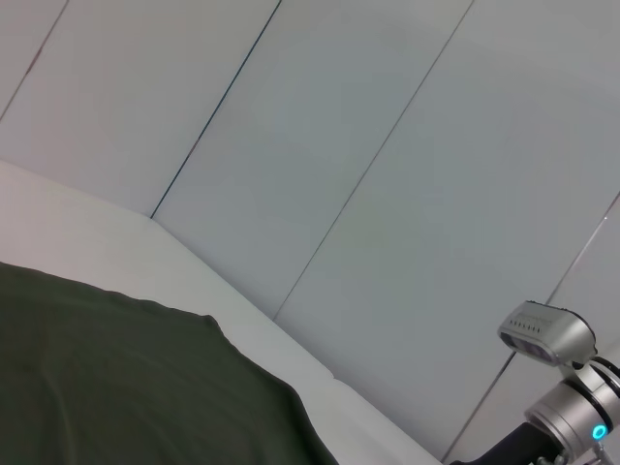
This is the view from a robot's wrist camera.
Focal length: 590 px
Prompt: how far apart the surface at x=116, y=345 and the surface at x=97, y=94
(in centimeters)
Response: 61.2 cm

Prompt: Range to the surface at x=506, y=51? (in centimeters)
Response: 102.2 cm

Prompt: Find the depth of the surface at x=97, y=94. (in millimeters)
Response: 1051 mm

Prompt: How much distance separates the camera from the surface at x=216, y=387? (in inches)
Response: 25.2 in

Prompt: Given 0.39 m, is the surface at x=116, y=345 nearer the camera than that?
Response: no

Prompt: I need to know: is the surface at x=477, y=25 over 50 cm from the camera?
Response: yes

